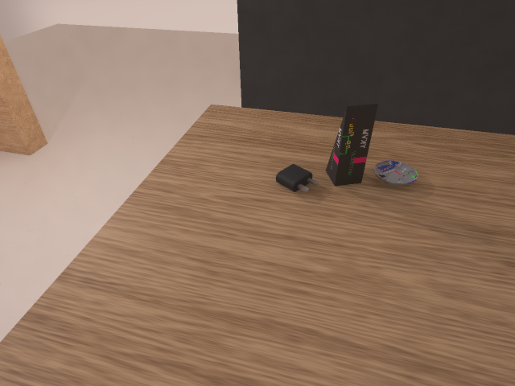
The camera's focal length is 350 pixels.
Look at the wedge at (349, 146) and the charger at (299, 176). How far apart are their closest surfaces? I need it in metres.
0.027 meters

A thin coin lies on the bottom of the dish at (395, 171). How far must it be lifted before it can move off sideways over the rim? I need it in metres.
0.010 meters

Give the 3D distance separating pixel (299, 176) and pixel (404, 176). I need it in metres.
0.170 meters

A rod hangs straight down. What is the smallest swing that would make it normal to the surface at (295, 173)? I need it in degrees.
0°

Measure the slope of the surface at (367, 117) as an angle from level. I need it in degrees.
90°

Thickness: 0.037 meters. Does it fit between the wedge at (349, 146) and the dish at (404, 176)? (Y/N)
N

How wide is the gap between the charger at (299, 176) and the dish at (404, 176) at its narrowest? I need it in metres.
0.094 meters

